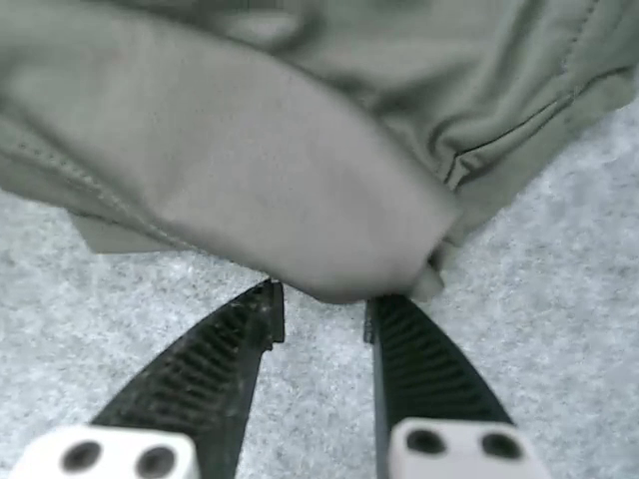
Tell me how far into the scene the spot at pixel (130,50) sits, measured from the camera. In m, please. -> Estimated at 0.119 m.
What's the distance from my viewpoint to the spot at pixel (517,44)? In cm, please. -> Approximately 12.6 cm.
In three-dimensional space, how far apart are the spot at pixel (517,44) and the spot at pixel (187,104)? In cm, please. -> It's about 9.2 cm.
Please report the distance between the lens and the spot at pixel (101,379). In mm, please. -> That's 158 mm.
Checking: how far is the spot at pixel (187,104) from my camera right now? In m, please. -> I'd say 0.122 m.
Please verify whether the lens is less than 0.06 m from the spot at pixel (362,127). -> no
